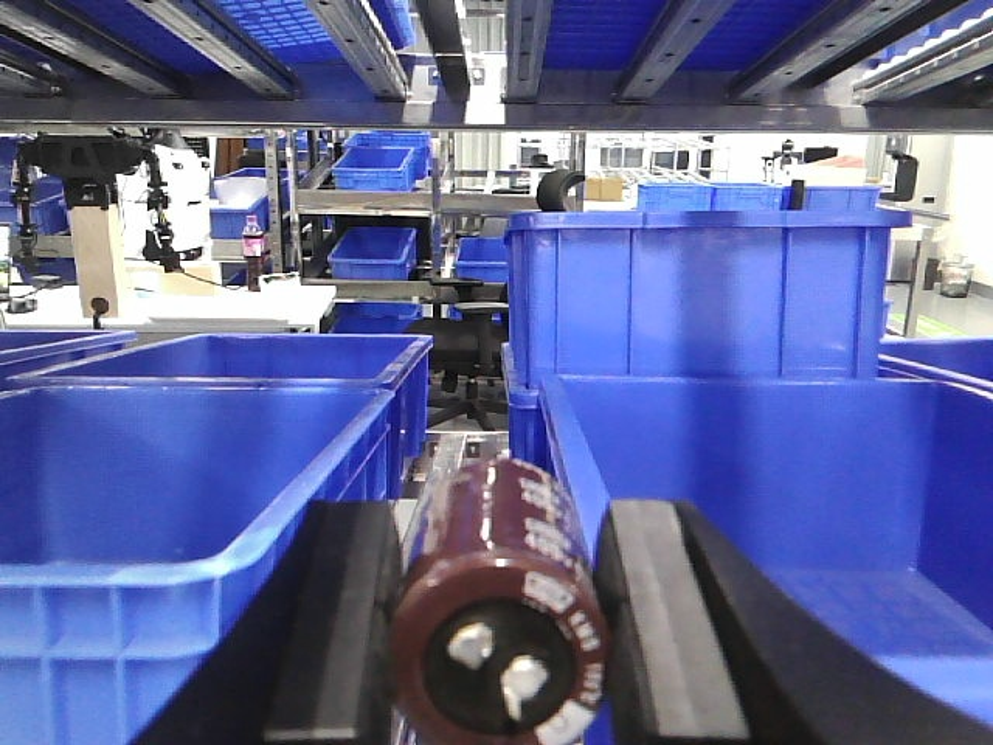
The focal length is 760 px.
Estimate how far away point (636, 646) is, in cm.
8.6
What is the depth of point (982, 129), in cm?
95.3
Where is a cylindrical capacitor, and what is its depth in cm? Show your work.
Location: (511, 544)
Edge pixels: (401, 600), (598, 600)
Apparent size = 598 - 401 = 197 px
Real size: about 2.6 cm
Distance from the camera = focal length * real size / apparent size = 760 * 2.6 / 197 = 10.0 cm
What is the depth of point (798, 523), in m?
0.664
